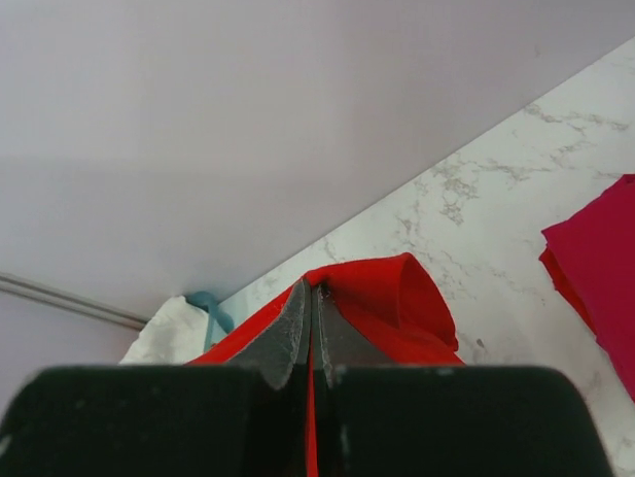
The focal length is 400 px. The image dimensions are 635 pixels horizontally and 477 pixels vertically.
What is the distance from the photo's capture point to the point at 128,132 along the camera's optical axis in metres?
0.580

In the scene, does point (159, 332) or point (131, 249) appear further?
point (159, 332)

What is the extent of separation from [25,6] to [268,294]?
0.605 meters

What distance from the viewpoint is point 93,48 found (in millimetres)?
485

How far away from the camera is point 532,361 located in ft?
1.558

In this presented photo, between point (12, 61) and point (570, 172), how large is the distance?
0.727 m

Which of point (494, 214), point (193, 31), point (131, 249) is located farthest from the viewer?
point (131, 249)

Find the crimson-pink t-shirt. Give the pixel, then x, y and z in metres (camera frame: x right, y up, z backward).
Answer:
(606, 266), at (0.262, -0.025, -0.362)

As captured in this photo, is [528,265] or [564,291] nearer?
[564,291]

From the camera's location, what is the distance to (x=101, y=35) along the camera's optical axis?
474mm

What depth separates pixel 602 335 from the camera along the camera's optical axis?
1.186 ft

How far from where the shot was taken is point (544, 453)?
30 mm

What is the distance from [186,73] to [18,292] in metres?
0.617

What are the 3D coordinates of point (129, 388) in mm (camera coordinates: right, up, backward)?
(-16, -12, -33)

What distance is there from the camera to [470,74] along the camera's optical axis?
577 mm

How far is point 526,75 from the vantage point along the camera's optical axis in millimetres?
588

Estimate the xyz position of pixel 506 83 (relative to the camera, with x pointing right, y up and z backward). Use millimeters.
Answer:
(282, 230, -595)

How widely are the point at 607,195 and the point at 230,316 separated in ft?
2.468
